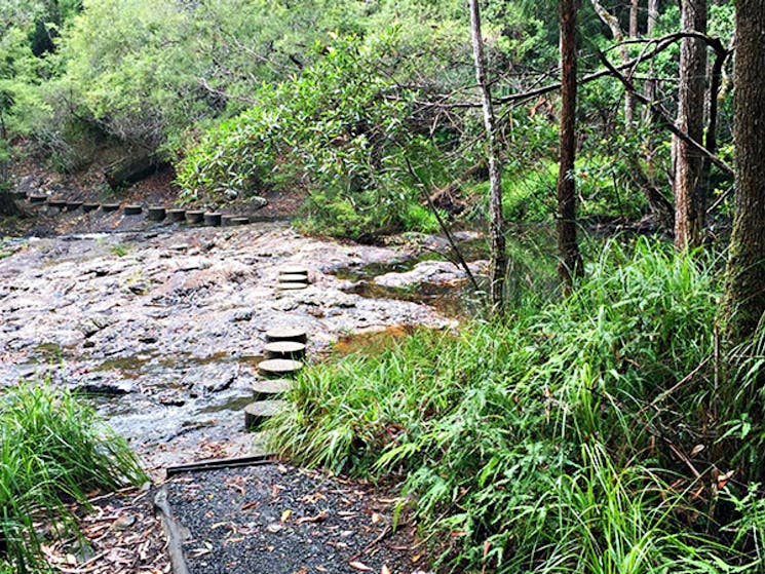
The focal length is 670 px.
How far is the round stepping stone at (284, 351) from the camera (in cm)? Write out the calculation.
Opposite edges: (263, 349), (306, 350)
Physical size ≈ 36.8 cm
Size in the image = sqrt((306 - 263)^2 + (350 - 349)^2) = 43 px
Depth = focal length * physical size / size in the image = 670 * 36.8 / 43 = 573.4 cm
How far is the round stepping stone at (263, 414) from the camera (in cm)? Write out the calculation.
Opposite edges: (245, 427), (282, 400)
Physical size ≈ 32.0 cm
Size in the image = sqrt((282 - 245)^2 + (427 - 400)^2) = 46 px
Depth = focal length * physical size / size in the image = 670 * 32.0 / 46 = 466.1 cm
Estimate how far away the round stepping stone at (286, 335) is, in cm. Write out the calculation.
Opposite edges: (265, 335), (307, 336)
Physical size ≈ 39.2 cm
Size in the image = sqrt((307 - 265)^2 + (336 - 335)^2) = 42 px
Depth = focal length * physical size / size in the image = 670 * 39.2 / 42 = 625.3 cm
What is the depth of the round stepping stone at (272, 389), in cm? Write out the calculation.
Opposite edges: (252, 391), (291, 386)
Physical size ≈ 28.8 cm
Size in the image = sqrt((291 - 252)^2 + (391 - 386)^2) = 39 px
Depth = focal length * physical size / size in the image = 670 * 28.8 / 39 = 494.8 cm
